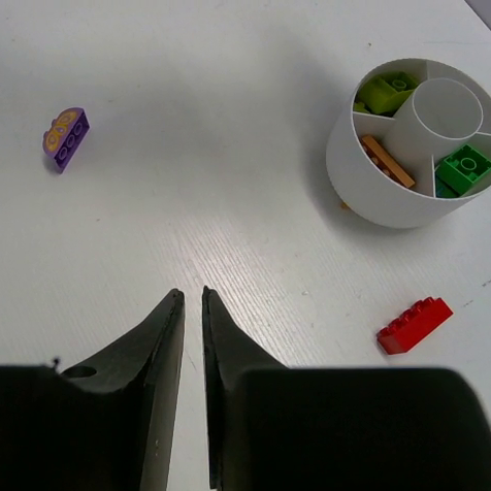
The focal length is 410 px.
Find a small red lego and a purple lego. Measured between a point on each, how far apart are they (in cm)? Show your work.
Small red lego: at (429, 312), depth ≈ 37.2 cm
Purple lego: at (69, 128), depth ≈ 40.2 cm
Gap across the image ≈ 38.8 cm
Depth gap = 40.2 - 37.2 = 3.0 cm
Straight-line distance = √(gap across the image² + depth gap²) = √(38.8² + 3.0²) = 38.9 cm
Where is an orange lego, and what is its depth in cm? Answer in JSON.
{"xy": [379, 155], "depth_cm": 37.2}
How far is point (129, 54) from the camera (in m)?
0.474
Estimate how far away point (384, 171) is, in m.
0.370
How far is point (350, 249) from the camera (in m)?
0.418
